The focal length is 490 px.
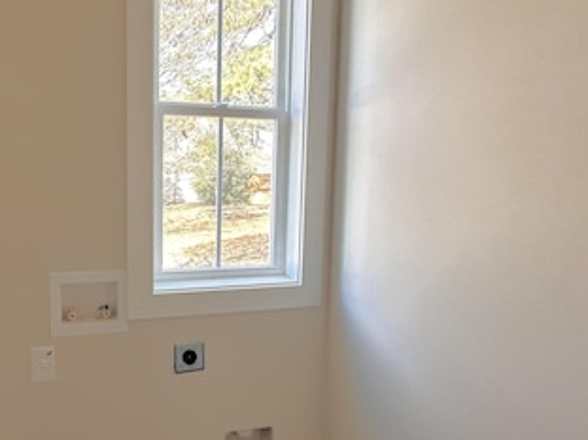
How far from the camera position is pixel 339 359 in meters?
1.87

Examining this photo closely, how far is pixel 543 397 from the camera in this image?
114 centimetres

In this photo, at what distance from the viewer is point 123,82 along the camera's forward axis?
4.88ft

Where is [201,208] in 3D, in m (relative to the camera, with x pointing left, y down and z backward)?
(0.35, -0.04, -1.76)

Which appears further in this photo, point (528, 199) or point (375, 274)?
point (375, 274)

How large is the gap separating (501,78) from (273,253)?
1.00 m

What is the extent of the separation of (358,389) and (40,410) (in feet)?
3.48

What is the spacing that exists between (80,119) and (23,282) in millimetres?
536

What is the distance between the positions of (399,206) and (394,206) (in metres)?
0.03

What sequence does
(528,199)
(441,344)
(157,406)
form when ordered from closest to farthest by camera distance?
(528,199)
(441,344)
(157,406)

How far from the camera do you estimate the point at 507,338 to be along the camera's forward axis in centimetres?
121

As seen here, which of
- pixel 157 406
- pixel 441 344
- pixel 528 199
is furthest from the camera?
pixel 157 406

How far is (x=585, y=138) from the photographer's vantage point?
105 centimetres

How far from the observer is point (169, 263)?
67.8 inches

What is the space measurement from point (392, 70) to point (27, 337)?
1395 millimetres

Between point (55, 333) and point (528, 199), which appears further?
point (55, 333)

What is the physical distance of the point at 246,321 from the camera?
1.78 m

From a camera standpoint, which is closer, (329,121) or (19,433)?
(19,433)

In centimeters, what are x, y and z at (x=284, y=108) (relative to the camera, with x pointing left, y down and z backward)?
(5, -42, -186)

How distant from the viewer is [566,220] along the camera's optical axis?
3.57 feet

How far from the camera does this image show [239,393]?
1.80 meters

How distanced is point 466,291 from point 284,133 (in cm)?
88

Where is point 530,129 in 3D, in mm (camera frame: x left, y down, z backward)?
(-489, -196, -1155)
